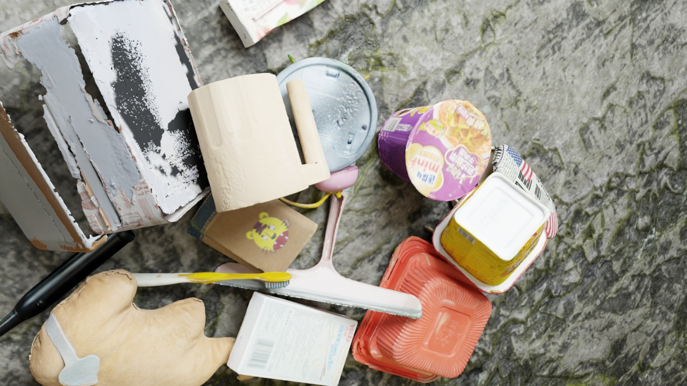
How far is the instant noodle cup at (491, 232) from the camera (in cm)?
57.8
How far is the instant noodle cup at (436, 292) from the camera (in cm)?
65.0
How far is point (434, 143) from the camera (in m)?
0.527
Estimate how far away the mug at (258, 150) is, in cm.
44.6
